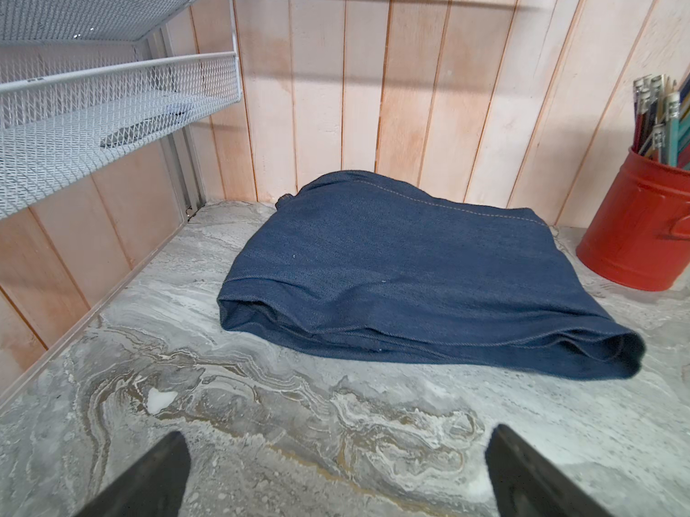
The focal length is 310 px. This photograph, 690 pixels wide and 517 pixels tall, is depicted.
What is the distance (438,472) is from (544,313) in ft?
0.431

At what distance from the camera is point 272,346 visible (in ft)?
0.836

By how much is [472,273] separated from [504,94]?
0.237m

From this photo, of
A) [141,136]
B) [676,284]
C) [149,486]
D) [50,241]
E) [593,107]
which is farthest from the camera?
[593,107]

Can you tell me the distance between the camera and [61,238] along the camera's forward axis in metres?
0.302

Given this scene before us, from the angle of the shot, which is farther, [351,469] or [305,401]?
[305,401]

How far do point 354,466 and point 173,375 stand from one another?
5.87 inches

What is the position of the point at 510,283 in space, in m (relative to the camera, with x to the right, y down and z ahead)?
(0.148, 0.022, 0.279)

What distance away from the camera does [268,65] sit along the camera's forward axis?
39.5 centimetres

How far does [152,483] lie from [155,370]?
190mm

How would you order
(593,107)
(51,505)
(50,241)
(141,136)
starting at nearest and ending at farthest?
(51,505)
(141,136)
(50,241)
(593,107)

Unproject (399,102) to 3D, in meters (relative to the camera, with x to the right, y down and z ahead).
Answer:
(0.069, -0.189, 0.403)

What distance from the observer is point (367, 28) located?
0.368 m

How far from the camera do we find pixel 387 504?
17.0 centimetres

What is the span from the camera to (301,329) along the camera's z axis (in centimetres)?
24.0

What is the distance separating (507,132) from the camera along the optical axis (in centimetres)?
40.9

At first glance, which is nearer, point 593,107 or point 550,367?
point 550,367

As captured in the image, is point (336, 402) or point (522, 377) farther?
point (522, 377)

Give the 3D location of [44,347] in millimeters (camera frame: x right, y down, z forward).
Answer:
(-293, 81, 288)

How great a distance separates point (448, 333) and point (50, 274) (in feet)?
1.218

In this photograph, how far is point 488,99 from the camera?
1.290 ft

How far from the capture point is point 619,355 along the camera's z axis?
20.6 cm

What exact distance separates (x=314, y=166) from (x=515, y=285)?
303 millimetres
